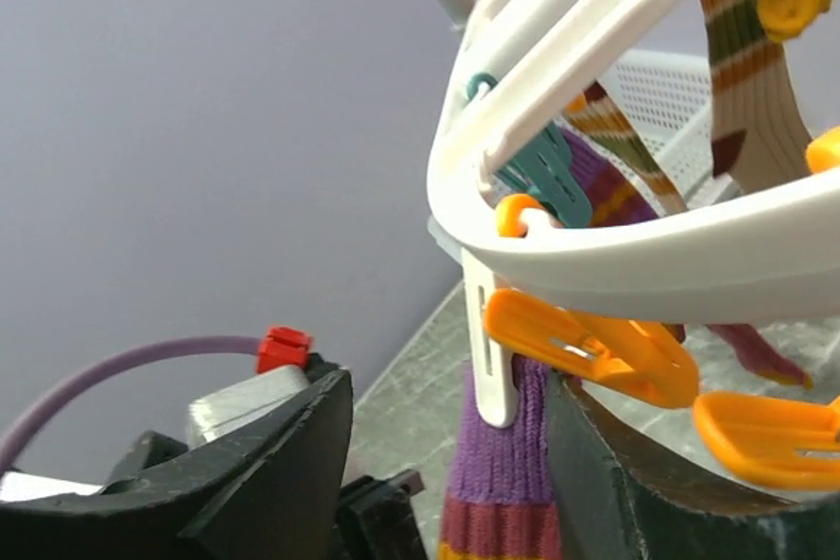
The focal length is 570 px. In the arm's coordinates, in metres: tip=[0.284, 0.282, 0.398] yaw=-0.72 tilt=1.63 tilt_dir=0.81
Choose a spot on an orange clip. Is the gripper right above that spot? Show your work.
Orange clip: at (586, 348)
Spot straight below the gripper: (484, 418)
Offset right in the image ≈ 0.036 m
Offset up in the image ≈ 0.003 m
Image right, in the arm's axes = (cos(yaw), sin(yaw)) = (cos(-0.72), sin(-0.72)) = (0.752, -0.659)
Image up, in the arm's axes = (-sin(yaw), cos(yaw)) = (0.659, 0.752)
Move = offset right × image right + offset up × image up = 0.036 × (0.752, -0.659) + 0.003 × (0.659, 0.752) = (0.029, -0.021) m
New position = tip + move = (0.284, 0.282) + (0.029, -0.021) = (0.313, 0.261) m
Distance to move = √(0.029² + (-0.021)²) = 0.036 m
Lined up (within 0.02 m)? 0.036 ≥ 0.02, so no
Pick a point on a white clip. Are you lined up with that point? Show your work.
White clip: at (499, 362)
Spot straight below the gripper: (484, 418)
Offset right in the image ≈ 0.014 m
Offset up in the image ≈ 0.005 m
Image right, in the arm's axes = (cos(yaw), sin(yaw)) = (cos(-0.72), sin(-0.72)) = (0.752, -0.659)
Image up, in the arm's axes = (-sin(yaw), cos(yaw)) = (0.659, 0.752)
Move = offset right × image right + offset up × image up = 0.014 × (0.752, -0.659) + 0.005 × (0.659, 0.752) = (0.014, -0.005) m
New position = tip + move = (0.284, 0.282) + (0.014, -0.005) = (0.298, 0.277) m
Distance to move = √(0.014² + (-0.005)²) = 0.015 m
Lined up (within 0.02 m)? 0.015 < 0.02, so yes
